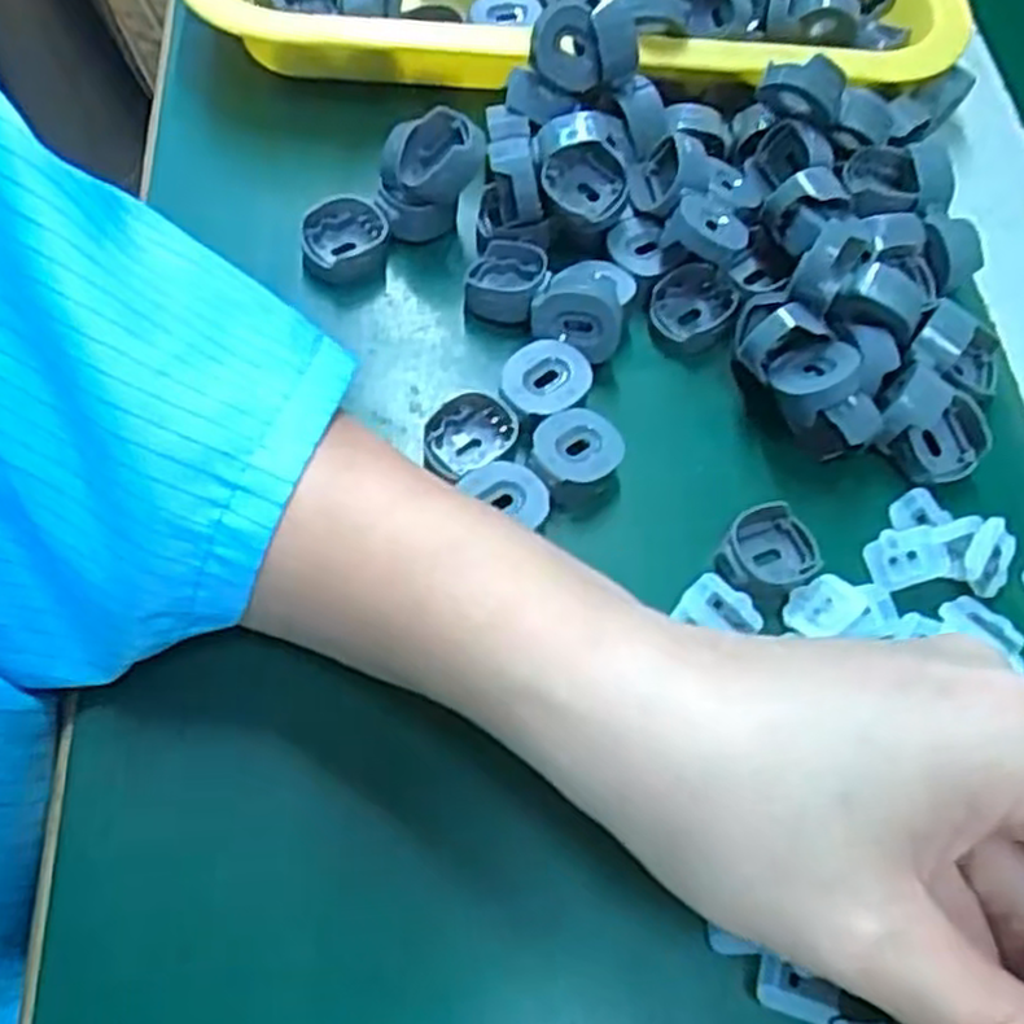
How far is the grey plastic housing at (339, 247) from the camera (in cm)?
31.4
